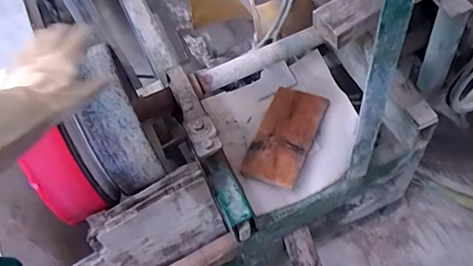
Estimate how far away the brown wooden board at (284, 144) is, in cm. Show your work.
Edge pixels: (304, 91), (264, 182)
Physical size ~ 21.4 cm
Size in pixels = sqrt((304 - 264)**2 + (182 - 91)**2) = 99 px
Focal length ~ 450 px
Distance = focal length * physical size / size in pixels = 450 * 21.4 / 99 = 97.3 cm
